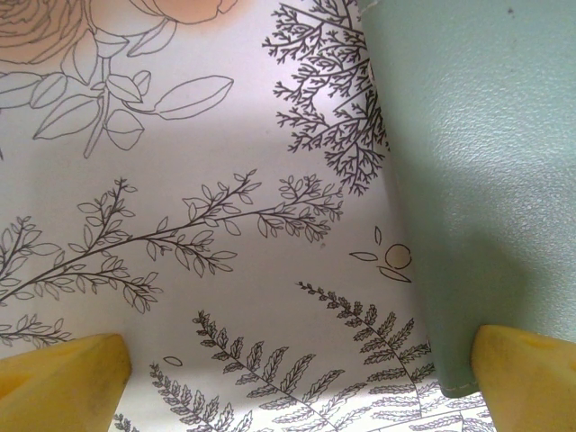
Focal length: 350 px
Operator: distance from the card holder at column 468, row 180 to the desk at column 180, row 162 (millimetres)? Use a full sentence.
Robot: The estimated distance from the desk at column 180, row 162 to the card holder at column 468, row 180 is 70 millimetres.
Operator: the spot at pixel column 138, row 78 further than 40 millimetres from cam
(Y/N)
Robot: Y
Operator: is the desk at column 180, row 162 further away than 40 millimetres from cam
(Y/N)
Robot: Y
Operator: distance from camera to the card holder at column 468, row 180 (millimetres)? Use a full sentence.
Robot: Looking through the camera, the card holder at column 468, row 180 is about 82 millimetres away.
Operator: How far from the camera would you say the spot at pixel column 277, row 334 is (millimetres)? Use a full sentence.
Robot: From where the picture was taken, the spot at pixel column 277, row 334 is about 97 millimetres away.
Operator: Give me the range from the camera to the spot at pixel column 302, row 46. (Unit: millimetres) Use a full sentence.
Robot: From the viewpoint of this photo, the spot at pixel column 302, row 46 is 87 millimetres away.
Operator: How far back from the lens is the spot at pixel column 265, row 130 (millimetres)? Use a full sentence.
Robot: The spot at pixel column 265, row 130 appears at a camera distance of 89 millimetres.
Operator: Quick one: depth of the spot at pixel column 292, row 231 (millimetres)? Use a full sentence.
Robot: The estimated depth of the spot at pixel column 292, row 231 from the camera is 93 millimetres.
